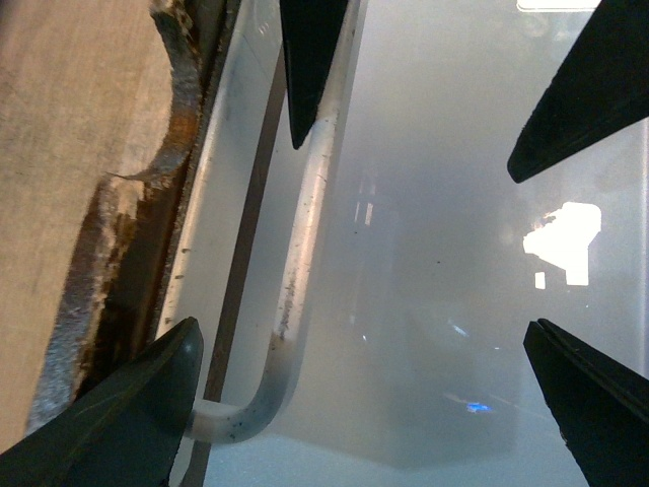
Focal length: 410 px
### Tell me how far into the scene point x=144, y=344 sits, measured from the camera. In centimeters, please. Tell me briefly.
In this image, the depth of point x=144, y=344 is roughly 9.8 centimeters.

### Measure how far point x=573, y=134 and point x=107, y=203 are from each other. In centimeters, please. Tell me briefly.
Straight-line distance, point x=573, y=134 to point x=107, y=203: 10.8 centimeters.

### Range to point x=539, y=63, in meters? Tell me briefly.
The depth of point x=539, y=63 is 0.275 meters.

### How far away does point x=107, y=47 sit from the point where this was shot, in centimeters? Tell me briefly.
Point x=107, y=47 appears at a camera distance of 18.7 centimeters.

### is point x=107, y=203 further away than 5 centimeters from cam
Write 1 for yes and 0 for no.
1

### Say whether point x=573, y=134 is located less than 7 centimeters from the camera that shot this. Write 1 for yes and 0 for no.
0

